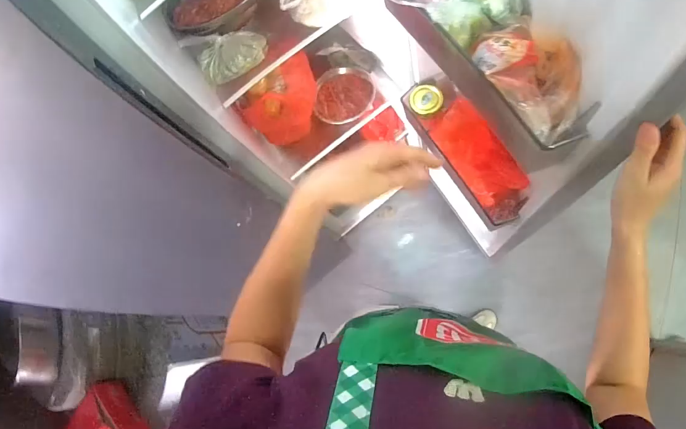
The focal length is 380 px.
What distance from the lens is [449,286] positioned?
134.9 cm

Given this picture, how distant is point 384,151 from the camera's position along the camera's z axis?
0.387 m

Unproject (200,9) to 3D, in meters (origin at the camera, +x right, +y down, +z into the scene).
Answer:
(-0.314, -0.403, 0.658)

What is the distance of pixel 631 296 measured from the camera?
0.296m

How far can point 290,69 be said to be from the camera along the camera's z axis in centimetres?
85.6

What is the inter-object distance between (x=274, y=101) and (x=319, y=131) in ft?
0.553

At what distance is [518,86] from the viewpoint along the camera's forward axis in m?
0.309

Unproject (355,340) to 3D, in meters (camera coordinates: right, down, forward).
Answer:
(0.007, 0.102, 0.296)

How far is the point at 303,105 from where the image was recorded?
85.6cm

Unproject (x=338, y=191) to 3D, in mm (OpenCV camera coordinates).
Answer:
(-5, -22, 379)

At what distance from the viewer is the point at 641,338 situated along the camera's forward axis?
0.985 feet

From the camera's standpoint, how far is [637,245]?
28.5cm

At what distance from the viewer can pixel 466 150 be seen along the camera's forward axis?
69.2 cm
